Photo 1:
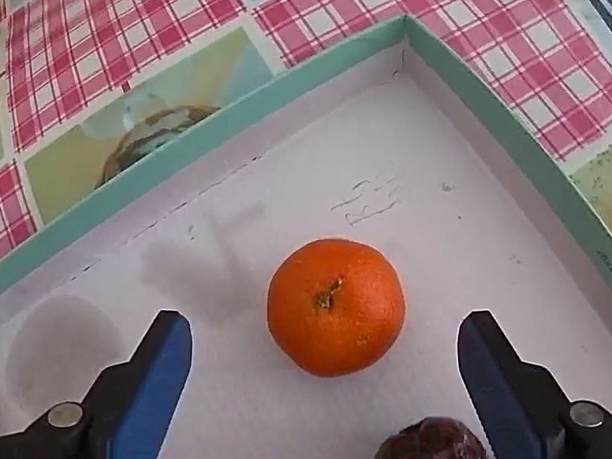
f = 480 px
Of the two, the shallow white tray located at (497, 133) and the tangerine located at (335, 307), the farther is the shallow white tray.
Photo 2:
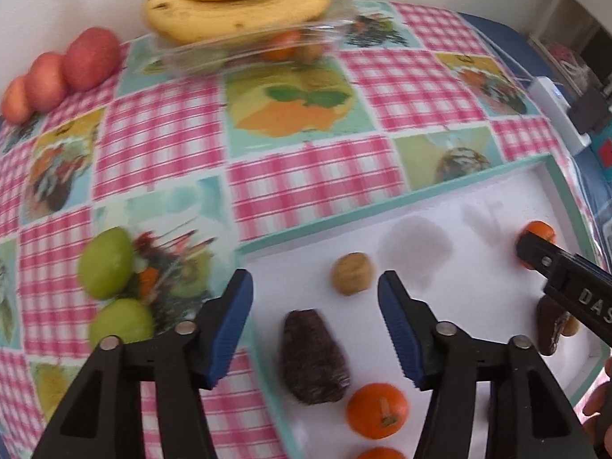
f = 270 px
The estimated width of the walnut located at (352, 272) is 2.7 cm.
